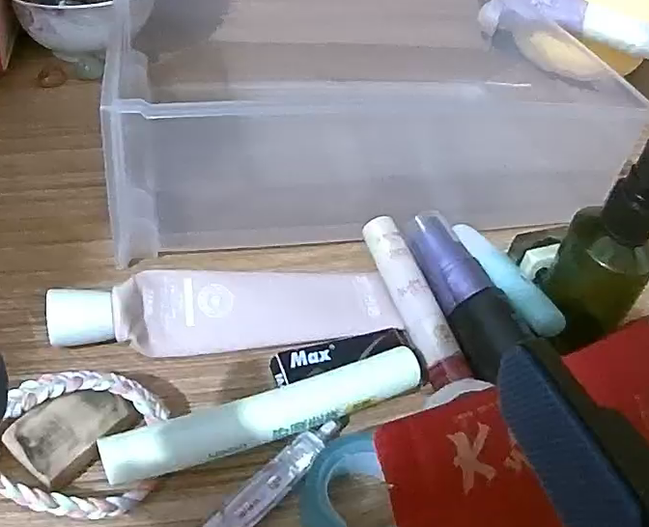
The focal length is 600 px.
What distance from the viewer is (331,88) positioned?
37.2 centimetres

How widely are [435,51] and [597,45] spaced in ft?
0.396

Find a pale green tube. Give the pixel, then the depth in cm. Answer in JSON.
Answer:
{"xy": [254, 411], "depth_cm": 17.9}

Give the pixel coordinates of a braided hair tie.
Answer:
(70,507)

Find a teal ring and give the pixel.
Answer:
(351,499)

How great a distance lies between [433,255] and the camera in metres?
0.234

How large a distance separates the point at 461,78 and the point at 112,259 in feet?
0.926

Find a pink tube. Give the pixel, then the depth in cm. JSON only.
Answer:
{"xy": [233, 315], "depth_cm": 21.7}

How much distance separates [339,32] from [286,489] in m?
0.280

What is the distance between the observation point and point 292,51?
35.2 cm

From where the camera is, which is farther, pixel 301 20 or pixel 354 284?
pixel 301 20

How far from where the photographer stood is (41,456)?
0.530ft

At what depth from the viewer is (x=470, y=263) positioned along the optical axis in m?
0.229

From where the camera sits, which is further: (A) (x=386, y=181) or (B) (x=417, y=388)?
(A) (x=386, y=181)

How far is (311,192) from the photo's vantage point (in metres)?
0.239

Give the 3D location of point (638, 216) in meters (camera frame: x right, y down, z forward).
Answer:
(0.118, -0.013, 0.199)

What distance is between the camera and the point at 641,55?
1.170ft

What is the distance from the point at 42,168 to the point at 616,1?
38.9 cm

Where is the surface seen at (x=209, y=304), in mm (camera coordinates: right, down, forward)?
(-42, 16, 216)

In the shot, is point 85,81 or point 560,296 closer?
point 560,296

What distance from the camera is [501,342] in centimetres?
20.7
